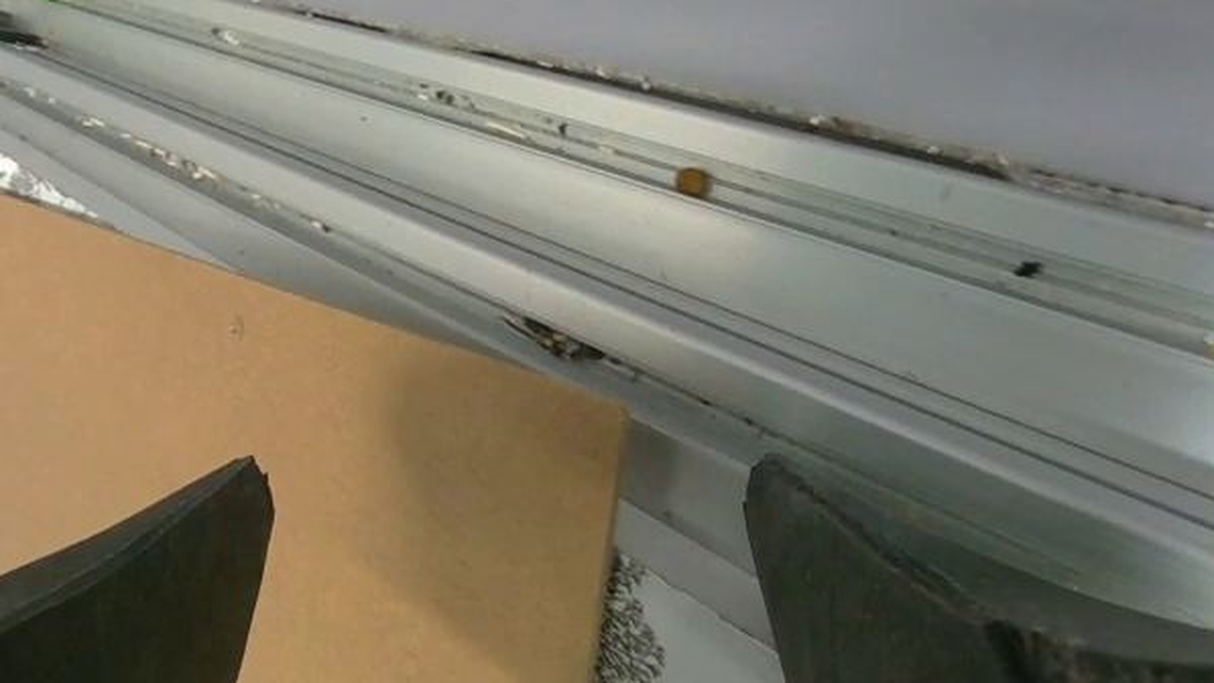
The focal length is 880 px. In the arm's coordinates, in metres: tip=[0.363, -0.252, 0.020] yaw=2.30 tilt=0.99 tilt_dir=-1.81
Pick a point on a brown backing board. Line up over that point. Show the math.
Brown backing board: at (253, 387)
Spot straight below the gripper: (560, 429)
Error right in the picture ≈ -0.097 m
Error up in the picture ≈ -0.003 m
Picture right, in the arm's axes = (cos(yaw), sin(yaw)) = (cos(2.30), sin(2.30)) = (-0.666, 0.746)
Picture up, in the arm's axes = (-sin(yaw), cos(yaw)) = (-0.746, -0.666)
Move = error right · picture right + error up · picture up = -0.097 · (-0.666, 0.746) + (-0.003) · (-0.746, -0.666) = (0.067, -0.070) m
New position = tip + move = (0.363, -0.252) + (0.067, -0.070) = (0.430, -0.322) m
Length of the move = √(0.067² + (-0.070)²) = 0.097 m
Lined up to begin with (within 0.02 m)? 0.097 ≥ 0.02, so no
